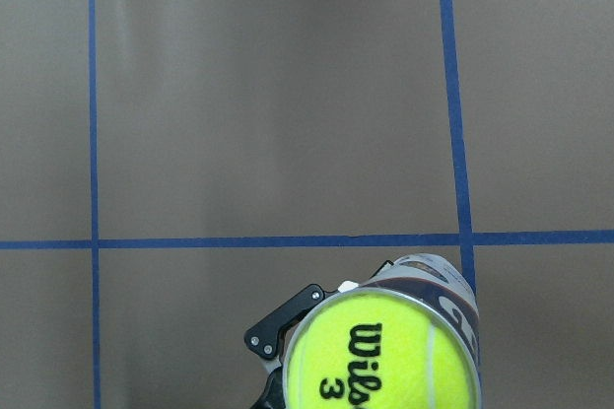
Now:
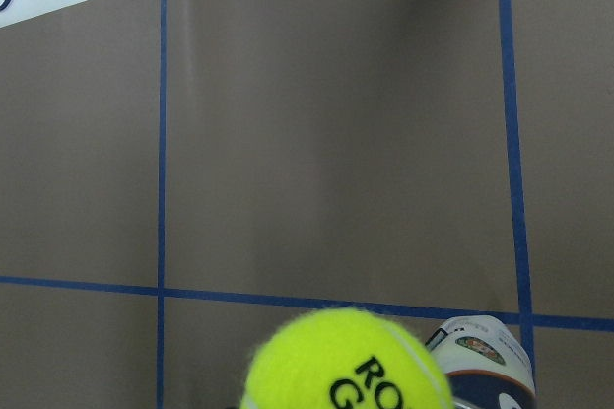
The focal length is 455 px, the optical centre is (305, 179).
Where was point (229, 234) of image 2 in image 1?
[164, 176]
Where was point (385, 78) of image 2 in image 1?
[322, 1]
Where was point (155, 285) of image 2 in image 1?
[88, 238]
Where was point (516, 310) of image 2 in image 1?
[457, 231]
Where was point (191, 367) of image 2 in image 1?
[128, 319]
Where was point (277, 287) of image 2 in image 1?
[215, 227]
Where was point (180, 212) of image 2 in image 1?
[114, 157]
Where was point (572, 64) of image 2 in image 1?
out of view
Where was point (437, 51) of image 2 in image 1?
out of view
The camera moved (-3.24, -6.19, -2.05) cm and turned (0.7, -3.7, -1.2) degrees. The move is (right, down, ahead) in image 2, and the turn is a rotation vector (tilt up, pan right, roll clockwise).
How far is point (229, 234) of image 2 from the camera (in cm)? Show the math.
In image 1: (164, 176)
Lens distortion: small
Corrected for the turn = (164, 176) rotated by (-0.7, 3.7, 1.2) degrees = (196, 179)
Disparity in y = 179 − 234 = -55 px
Pixels from centre = 179 − 179 = 0 px
Depth = (focal length × move down − pixels from centre × move ahead) / disparity = (455 × (-6.19) − 0 × (-2.05)) / (-55) = (-2816.45 − 0) / (-55) = -2816.45 / (-55) = 51.2 cm
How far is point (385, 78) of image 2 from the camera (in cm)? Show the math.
In image 1: (322, 1)
Lens distortion: small
Corrected for the turn = (322, 1) rotated by (-0.7, 3.7, 1.2) degrees = (355, 7)
Disparity in y = 7 − 78 = -71 px
Pixels from centre = 7 − 179 = -172 px
Depth = (focal length × move down − pixels from centre × move ahead) / disparity = (455 × (-6.19) − (-172) × (-2.05)) / (-71) = (-2816.45 − 352.6) / (-71) = -3169.05 / (-71) = 44.6 cm
